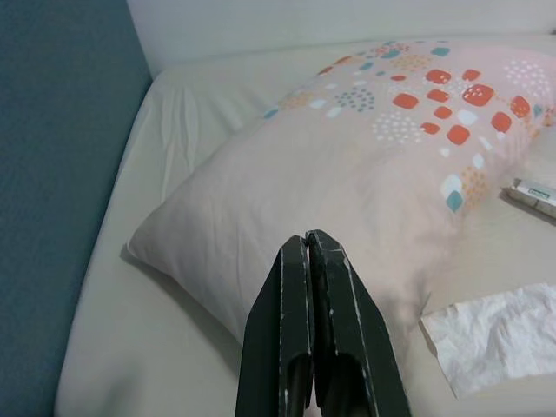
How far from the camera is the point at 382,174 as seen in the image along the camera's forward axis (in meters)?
0.363

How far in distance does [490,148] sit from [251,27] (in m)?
0.653

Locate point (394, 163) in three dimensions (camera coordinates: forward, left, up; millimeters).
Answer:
(368, -119, 46)

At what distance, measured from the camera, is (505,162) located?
0.398 metres

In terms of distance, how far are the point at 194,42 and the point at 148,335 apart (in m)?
0.709

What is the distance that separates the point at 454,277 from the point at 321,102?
28.0cm

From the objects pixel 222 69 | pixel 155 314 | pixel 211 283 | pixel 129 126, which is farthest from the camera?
pixel 222 69

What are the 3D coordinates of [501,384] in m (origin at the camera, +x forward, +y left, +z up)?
(0.340, -0.216, -0.173)

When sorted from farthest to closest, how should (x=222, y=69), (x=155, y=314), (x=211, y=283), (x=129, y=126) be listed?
(x=222, y=69) > (x=129, y=126) > (x=155, y=314) > (x=211, y=283)

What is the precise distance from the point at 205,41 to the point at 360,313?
913mm

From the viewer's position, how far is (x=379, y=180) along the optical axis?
0.359 m

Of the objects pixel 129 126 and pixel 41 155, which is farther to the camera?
pixel 129 126

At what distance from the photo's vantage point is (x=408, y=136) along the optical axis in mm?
387

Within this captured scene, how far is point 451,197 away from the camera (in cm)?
34.8

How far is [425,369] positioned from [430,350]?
2.1cm

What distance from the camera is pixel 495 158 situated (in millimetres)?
385

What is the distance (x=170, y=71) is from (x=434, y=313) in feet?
2.465

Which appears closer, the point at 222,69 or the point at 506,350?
the point at 506,350

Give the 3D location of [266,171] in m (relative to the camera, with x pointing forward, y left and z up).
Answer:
(0.398, 0.017, 0.041)

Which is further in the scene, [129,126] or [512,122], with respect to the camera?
[129,126]

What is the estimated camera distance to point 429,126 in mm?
391

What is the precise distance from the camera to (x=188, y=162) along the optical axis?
0.621m

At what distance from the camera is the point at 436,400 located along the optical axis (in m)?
0.336
